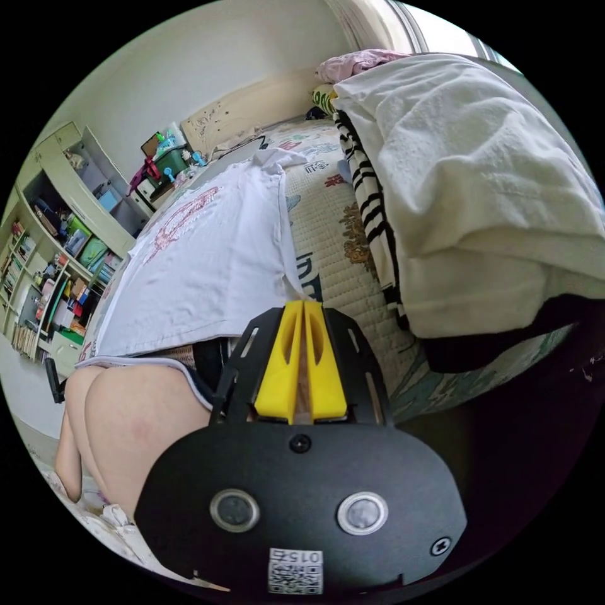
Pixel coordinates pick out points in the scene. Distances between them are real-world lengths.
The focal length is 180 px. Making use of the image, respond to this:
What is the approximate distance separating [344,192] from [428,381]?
0.370 meters

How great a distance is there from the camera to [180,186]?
49.39 inches

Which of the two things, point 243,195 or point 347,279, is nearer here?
point 347,279

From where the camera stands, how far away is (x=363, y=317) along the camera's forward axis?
0.209 metres

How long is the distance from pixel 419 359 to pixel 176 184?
2599mm

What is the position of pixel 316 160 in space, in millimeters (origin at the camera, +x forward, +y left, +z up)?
(452, -38, 471)

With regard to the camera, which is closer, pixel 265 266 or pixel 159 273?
pixel 265 266

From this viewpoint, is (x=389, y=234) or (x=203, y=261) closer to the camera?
(x=389, y=234)

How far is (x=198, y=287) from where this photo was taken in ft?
0.957

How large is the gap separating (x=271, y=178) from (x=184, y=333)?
1.626 ft

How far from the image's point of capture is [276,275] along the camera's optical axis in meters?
0.269

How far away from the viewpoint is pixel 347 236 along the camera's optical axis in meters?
0.270

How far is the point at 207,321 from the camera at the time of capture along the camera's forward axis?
248 millimetres

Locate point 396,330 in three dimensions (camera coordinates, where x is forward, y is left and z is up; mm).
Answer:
(190, -106, -25)

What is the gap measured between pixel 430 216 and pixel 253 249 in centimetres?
28.2

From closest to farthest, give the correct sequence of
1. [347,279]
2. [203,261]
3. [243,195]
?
[347,279] < [203,261] < [243,195]

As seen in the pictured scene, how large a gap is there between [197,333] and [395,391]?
0.278 metres

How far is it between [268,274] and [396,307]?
0.190 m

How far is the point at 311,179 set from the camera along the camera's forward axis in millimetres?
392

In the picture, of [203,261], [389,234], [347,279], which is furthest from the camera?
[203,261]

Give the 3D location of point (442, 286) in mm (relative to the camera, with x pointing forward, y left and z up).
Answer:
(102, -96, 16)

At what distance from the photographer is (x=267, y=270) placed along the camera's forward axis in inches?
10.88

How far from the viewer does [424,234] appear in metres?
0.092
